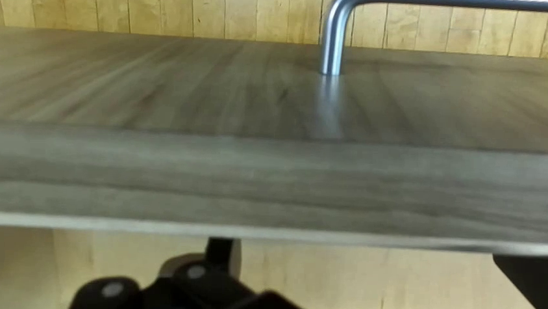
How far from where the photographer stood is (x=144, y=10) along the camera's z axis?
87.0cm

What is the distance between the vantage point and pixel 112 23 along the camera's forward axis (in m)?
0.878

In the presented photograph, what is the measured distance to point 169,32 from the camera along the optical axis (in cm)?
88.1

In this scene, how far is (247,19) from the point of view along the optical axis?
87.0 centimetres

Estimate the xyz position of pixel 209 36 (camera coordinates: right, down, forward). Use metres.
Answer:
(-0.119, -0.217, 0.881)

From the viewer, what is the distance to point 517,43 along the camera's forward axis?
2.851 ft

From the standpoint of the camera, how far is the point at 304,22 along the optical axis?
868 millimetres

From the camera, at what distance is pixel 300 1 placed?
85.8 cm

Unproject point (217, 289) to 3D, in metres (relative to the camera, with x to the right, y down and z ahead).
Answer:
(-0.013, 0.030, 0.104)

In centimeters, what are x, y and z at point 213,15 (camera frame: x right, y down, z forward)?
(-10.9, -25.1, 86.9)

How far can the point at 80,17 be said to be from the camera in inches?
34.53

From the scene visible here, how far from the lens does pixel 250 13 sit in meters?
0.866
